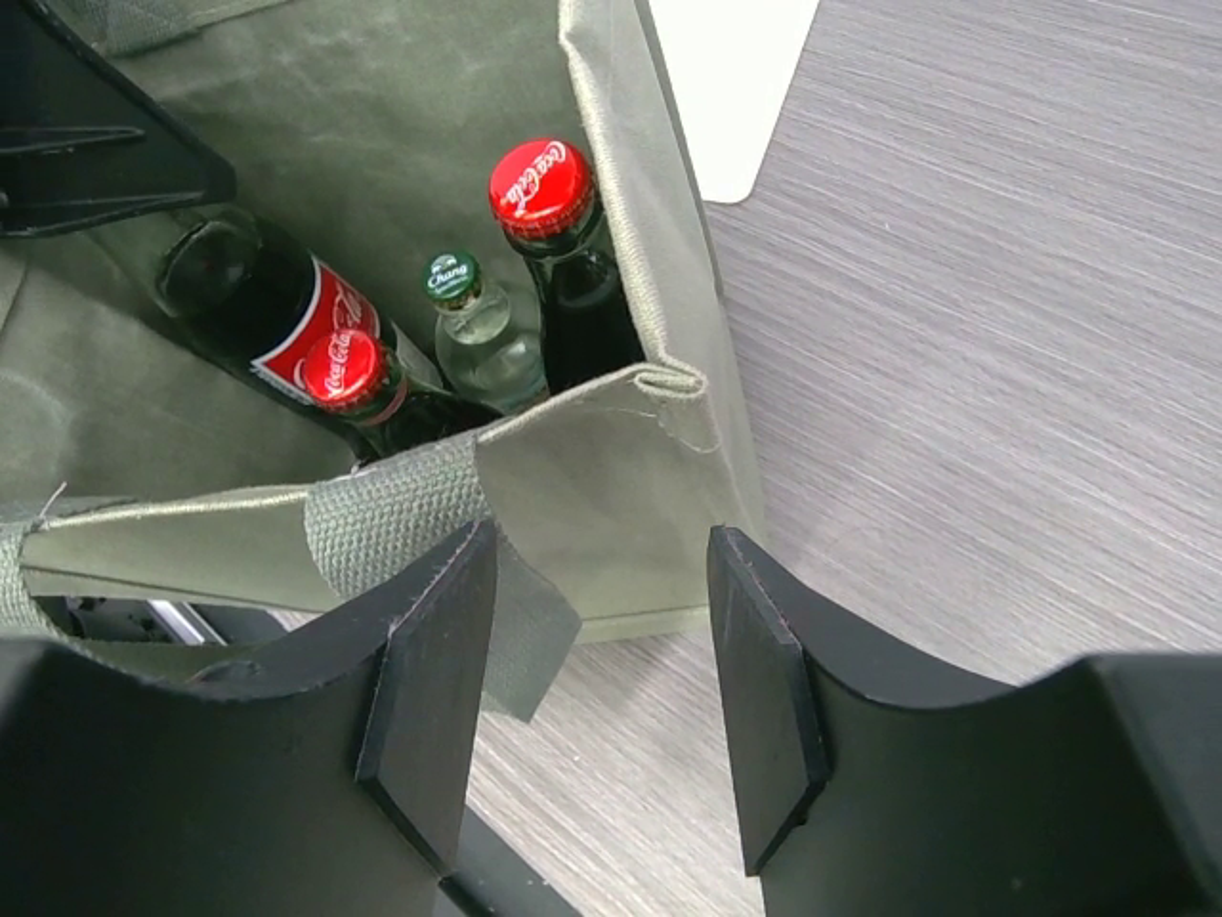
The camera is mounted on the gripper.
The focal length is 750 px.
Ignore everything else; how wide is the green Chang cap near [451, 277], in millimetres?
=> Width-wise, the green Chang cap near [451, 277] comes in at 25 mm.
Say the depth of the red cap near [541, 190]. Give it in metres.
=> In camera coordinates, the red cap near [541, 190] has a depth of 0.186 m.
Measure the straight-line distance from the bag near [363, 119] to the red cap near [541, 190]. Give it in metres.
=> The distance separating the bag near [363, 119] and the red cap near [541, 190] is roughly 0.155 m.
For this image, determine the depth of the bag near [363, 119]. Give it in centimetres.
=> The camera is separated from the bag near [363, 119] by 29.8 cm.
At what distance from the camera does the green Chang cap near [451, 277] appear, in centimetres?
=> The depth of the green Chang cap near [451, 277] is 32.7 cm.
